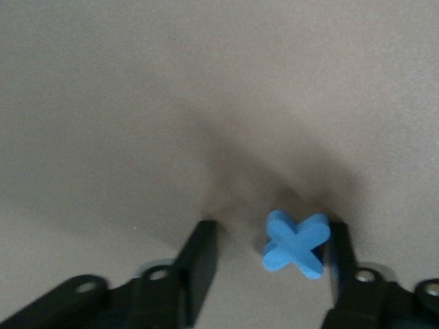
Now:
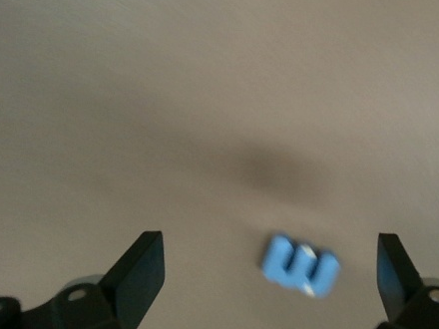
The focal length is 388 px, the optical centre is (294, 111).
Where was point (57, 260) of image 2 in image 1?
[262, 33]
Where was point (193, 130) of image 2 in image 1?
out of view
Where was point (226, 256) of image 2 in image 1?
out of view
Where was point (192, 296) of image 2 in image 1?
[432, 140]
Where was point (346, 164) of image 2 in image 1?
out of view
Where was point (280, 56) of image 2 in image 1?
out of view
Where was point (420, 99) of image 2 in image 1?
out of view
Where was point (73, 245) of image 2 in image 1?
[292, 17]
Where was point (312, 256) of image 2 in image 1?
out of view
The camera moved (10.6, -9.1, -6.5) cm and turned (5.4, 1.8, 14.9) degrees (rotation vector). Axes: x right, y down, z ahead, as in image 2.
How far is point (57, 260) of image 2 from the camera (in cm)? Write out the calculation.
Same point in image 1: (262, 33)
Lens distortion: small
Corrected for the turn = (262, 33) rotated by (-5.4, -1.8, -14.9) degrees = (236, 82)
Disparity in x = 236 - 57 = 179 px
Pixels from centre = 236 - 294 = -58 px
Depth = (focal length * move right - pixels from centre * move ahead) / disparity = (388 * 10.6 - (-58) * (-6.5)) / 179 = (4112.8 - 377) / 179 = 3735.8 / 179 = 20.9 cm
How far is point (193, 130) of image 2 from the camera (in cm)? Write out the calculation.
Same point in image 1: out of view, so can't triangulate
Estimated depth ≈ 20.2 cm
